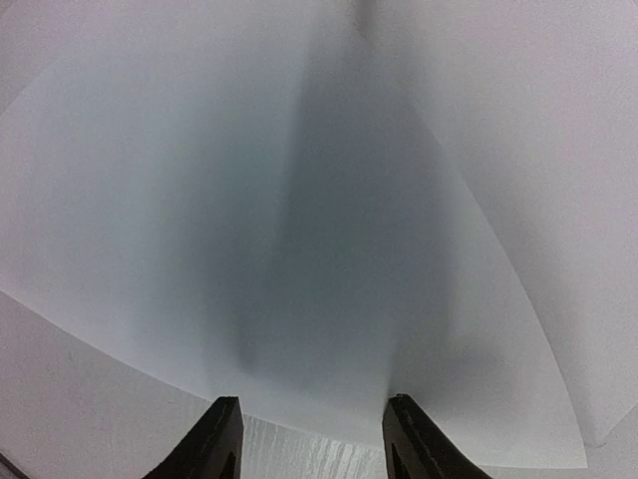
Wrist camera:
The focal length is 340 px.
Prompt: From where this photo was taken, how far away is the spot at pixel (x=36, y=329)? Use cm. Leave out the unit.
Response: 15.8

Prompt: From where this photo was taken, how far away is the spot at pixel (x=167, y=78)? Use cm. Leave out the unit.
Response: 14.9

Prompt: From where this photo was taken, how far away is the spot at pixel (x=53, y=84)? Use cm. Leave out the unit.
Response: 16.4

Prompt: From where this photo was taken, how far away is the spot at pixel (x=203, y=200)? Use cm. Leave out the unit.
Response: 14.3

